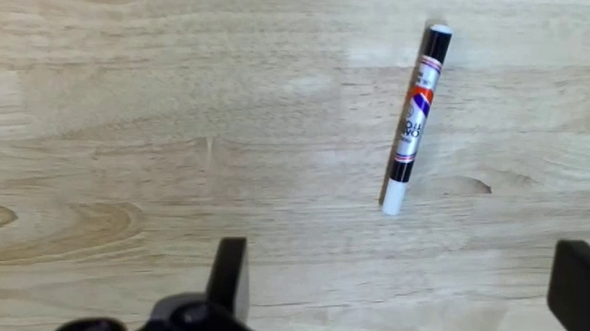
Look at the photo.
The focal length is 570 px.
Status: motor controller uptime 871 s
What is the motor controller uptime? The motor controller uptime is 871 s.
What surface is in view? A light wood-grain surface.
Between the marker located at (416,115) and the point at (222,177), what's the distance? Somewhere around 15.3 centimetres.
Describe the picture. A marker with a white, black, red and purple design lies on a light wooden surface, with dark gripper parts at the bottom and right edges.
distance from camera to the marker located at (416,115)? 41.7 centimetres.
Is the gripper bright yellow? No, it's black.
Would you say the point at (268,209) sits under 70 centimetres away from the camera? yes
